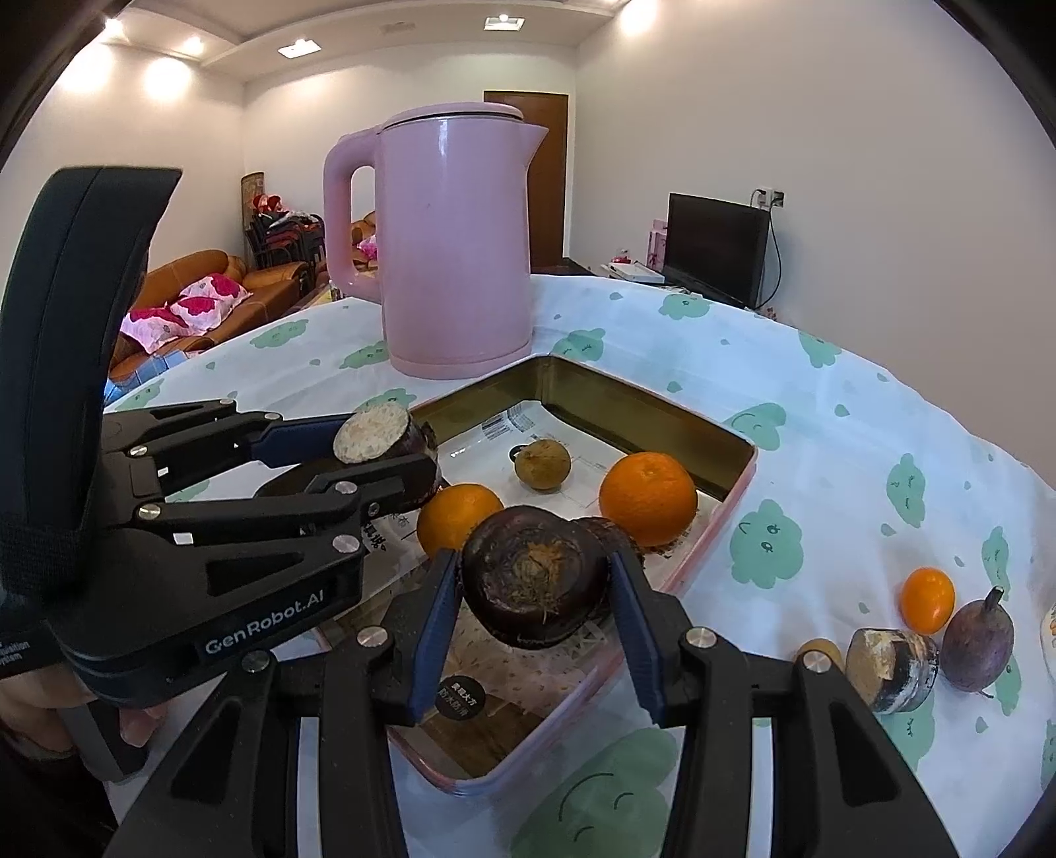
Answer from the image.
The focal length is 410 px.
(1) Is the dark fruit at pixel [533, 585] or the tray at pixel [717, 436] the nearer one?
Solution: The dark fruit
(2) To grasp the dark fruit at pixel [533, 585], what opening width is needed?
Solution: 4.2 centimetres
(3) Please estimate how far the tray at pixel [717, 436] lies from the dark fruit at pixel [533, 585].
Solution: 14.2 centimetres
